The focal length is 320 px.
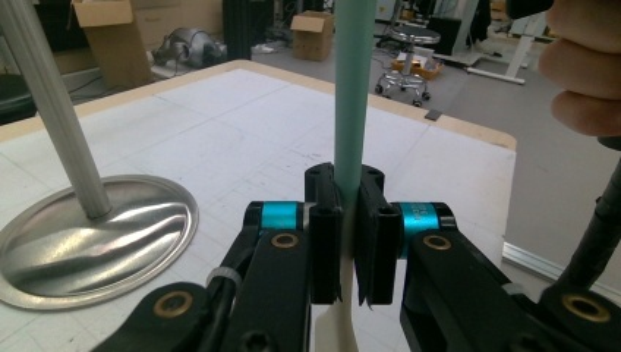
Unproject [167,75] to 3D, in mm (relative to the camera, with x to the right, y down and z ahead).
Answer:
(-1014, -710, 2244)

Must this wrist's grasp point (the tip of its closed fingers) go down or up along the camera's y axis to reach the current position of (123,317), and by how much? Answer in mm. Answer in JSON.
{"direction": "down", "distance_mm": 84}

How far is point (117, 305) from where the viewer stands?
21.0 centimetres

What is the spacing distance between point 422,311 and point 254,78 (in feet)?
1.872

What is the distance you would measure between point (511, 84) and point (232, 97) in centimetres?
304.2

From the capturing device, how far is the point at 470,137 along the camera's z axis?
0.469 metres

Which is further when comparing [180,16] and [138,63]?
[180,16]

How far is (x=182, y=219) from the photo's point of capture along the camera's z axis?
27.1cm

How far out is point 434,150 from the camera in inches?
16.30

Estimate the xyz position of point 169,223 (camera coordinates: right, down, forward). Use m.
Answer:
(-0.118, 0.040, 0.264)

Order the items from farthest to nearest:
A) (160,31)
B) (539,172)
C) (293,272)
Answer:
1. (160,31)
2. (539,172)
3. (293,272)

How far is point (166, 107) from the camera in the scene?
46.0 cm

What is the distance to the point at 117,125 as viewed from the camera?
407 mm

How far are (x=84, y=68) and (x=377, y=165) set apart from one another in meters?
2.453

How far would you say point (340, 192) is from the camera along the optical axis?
93mm

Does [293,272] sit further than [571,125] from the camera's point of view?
No

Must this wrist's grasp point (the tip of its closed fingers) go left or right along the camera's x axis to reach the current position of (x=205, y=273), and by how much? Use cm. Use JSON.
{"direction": "left", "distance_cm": 8.7}

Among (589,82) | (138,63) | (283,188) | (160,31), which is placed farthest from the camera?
(160,31)

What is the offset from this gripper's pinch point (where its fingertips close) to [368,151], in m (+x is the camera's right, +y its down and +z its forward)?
(0.063, -0.037, 0.285)

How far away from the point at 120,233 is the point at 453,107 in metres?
2.353

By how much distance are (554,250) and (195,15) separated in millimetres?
3065

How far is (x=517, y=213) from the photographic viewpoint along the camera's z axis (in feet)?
4.288

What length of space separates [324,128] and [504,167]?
0.234m

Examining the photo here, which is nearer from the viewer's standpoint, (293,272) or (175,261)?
(293,272)

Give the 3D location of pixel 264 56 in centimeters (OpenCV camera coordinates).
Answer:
(-43.0, -110.7, 294.8)

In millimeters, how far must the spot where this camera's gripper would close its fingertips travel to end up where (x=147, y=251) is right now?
192

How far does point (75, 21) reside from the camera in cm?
194.9
